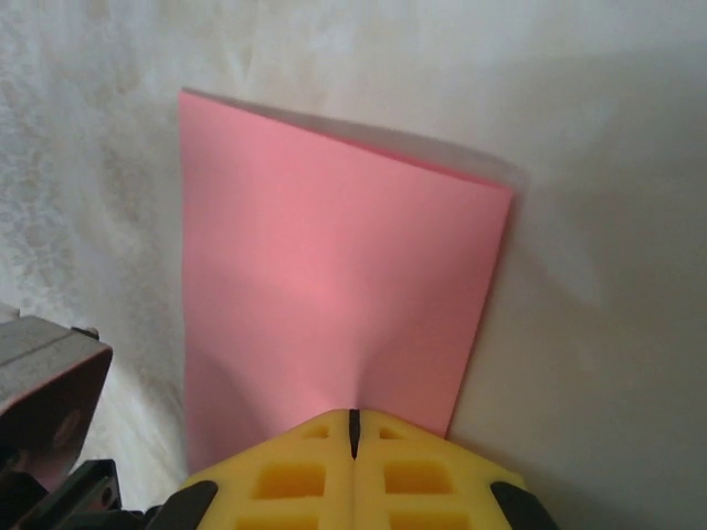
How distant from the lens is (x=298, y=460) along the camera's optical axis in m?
0.071

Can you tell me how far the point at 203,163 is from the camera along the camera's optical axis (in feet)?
0.385

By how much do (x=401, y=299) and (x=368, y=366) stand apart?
0.73 inches

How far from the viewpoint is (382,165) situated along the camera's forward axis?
7.7cm

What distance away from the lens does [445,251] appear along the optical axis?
0.235 feet

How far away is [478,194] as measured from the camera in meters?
0.065

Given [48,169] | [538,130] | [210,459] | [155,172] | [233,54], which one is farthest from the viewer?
[48,169]

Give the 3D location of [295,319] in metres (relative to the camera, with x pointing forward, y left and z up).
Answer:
(0.104, 0.014, -0.012)

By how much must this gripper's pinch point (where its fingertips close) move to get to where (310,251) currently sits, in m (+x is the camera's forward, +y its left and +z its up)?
(0.002, 0.010, 0.039)

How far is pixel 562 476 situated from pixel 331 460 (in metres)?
0.036

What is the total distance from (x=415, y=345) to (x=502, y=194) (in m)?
0.032

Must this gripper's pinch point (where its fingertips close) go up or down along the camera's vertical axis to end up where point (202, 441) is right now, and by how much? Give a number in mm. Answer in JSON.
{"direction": "down", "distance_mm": 29}

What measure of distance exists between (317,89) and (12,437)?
3.81 inches

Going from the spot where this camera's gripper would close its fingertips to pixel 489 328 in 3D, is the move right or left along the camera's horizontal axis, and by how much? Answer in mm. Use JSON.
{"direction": "right", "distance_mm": 21}

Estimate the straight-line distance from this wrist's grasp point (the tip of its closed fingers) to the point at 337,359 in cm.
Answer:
1.6

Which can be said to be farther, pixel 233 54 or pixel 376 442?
pixel 233 54

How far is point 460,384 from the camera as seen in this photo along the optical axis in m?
0.076

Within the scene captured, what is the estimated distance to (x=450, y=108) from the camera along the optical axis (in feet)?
0.215

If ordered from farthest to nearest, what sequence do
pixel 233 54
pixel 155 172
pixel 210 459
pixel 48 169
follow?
pixel 48 169, pixel 210 459, pixel 155 172, pixel 233 54

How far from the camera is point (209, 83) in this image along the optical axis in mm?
107

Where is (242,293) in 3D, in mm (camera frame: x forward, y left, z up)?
(118, 30, -6)

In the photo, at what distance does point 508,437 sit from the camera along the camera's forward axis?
7.1cm

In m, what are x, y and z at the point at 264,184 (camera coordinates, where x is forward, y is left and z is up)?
(0.101, 0.021, 0.020)

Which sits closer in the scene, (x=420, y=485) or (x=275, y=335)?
(x=420, y=485)

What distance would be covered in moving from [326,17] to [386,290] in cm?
5.1

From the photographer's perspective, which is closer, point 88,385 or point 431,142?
point 431,142

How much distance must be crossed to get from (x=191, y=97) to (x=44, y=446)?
0.096m
